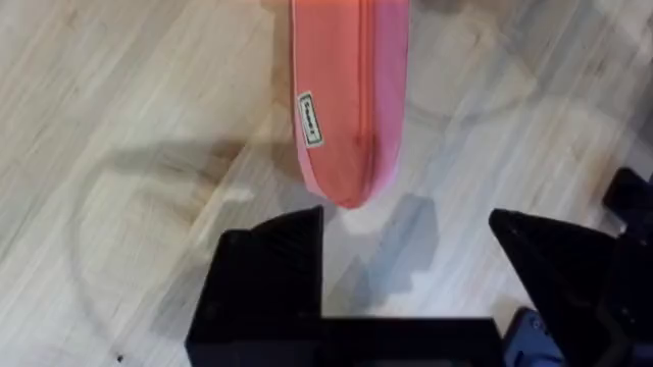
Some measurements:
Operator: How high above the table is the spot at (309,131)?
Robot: Its height is 1.5 inches.
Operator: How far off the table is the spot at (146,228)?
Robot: Its height is 0.0 inches.
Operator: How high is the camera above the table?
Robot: The camera is at 11.6 inches.
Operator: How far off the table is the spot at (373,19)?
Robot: Its height is 3.7 inches.
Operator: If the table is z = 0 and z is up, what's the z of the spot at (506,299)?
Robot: Its height is 0.0 inches.
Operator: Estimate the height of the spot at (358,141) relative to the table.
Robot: Its height is 3.2 inches.
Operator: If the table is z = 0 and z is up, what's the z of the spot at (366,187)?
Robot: It's 2.7 inches up.
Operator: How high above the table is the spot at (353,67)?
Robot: Its height is 3.5 inches.
